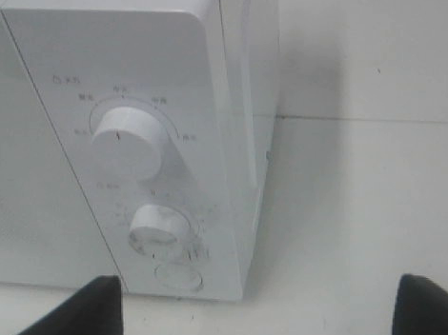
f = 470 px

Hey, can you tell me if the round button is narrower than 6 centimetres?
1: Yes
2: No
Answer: 1
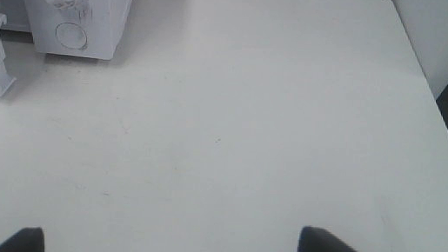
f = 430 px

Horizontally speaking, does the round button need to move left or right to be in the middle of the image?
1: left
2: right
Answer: 2
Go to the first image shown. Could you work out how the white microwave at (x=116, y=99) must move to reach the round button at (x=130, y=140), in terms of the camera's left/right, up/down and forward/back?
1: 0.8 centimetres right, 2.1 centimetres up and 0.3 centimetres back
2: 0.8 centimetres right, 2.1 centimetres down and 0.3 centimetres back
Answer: 2
